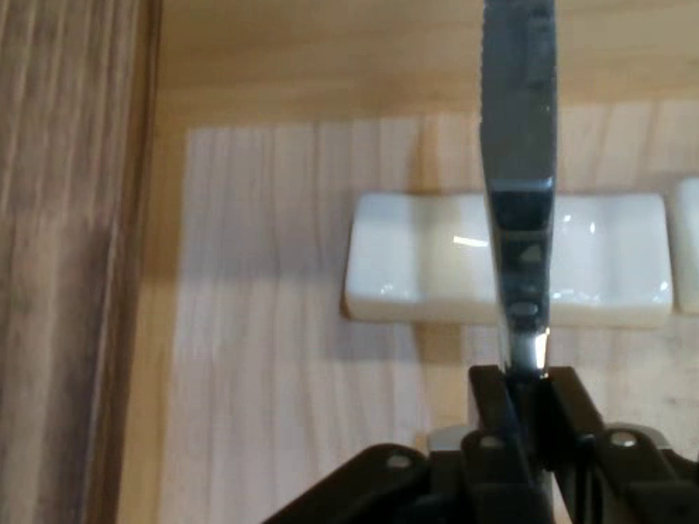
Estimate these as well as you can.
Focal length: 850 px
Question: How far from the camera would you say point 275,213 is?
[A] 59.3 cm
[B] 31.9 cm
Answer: [B]

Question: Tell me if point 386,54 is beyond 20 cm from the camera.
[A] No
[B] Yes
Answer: [B]

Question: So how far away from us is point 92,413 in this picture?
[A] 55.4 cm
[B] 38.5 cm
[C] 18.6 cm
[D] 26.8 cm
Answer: [C]

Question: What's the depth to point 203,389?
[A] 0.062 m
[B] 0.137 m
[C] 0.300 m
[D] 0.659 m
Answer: [C]

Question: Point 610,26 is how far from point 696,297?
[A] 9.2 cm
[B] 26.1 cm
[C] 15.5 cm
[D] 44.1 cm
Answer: [A]

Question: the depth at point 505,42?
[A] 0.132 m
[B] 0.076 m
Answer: [A]

